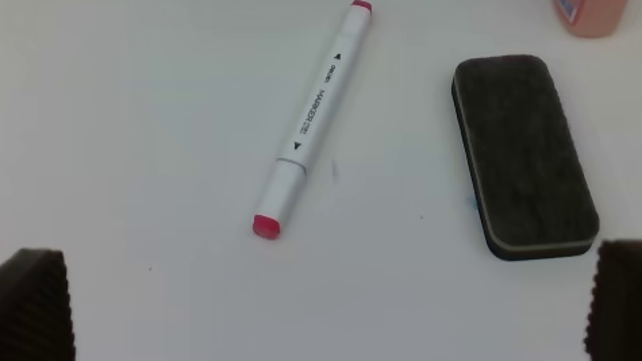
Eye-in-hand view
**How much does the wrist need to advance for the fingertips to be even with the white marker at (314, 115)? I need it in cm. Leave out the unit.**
30.3

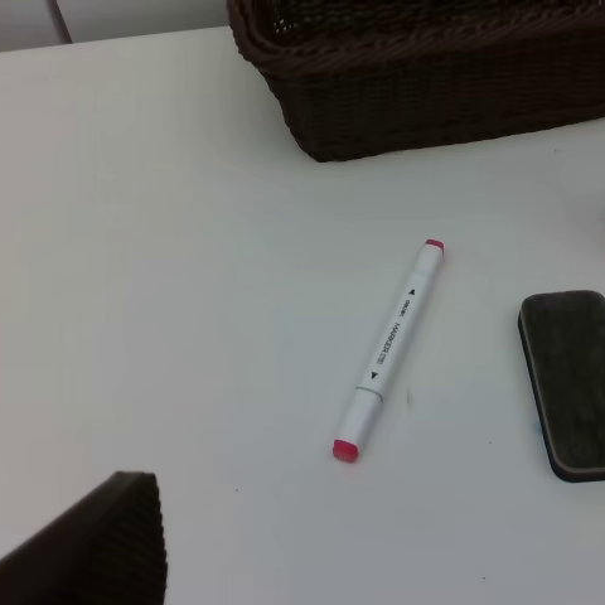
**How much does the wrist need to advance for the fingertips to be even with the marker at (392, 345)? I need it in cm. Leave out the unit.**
30.3

